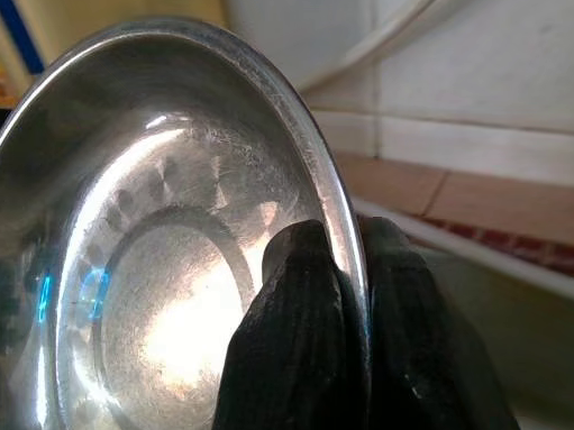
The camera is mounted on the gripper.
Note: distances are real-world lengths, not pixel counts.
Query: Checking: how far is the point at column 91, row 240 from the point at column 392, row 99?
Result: Close to 23.3 centimeters.
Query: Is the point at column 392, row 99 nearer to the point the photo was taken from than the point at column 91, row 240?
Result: no
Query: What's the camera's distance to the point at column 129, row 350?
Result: Looks like 15.2 centimeters.
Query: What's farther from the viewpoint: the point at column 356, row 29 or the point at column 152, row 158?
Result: That would be the point at column 356, row 29.
